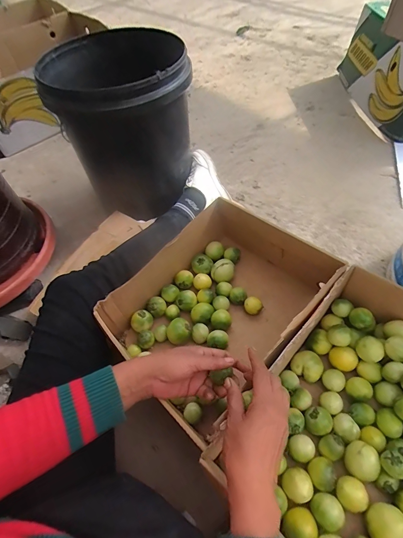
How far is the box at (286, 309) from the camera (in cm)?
52.3
